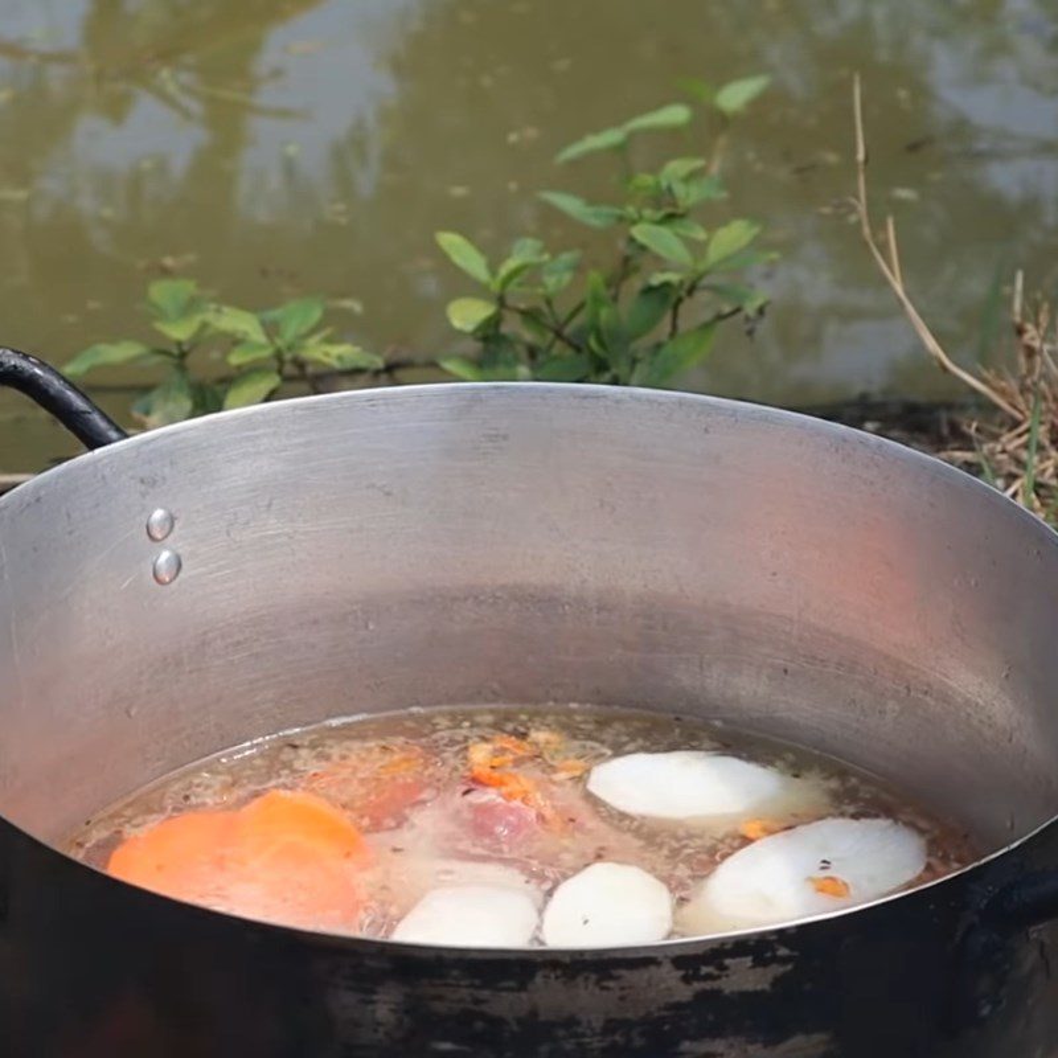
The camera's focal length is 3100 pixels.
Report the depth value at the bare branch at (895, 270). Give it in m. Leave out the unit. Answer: 1.89
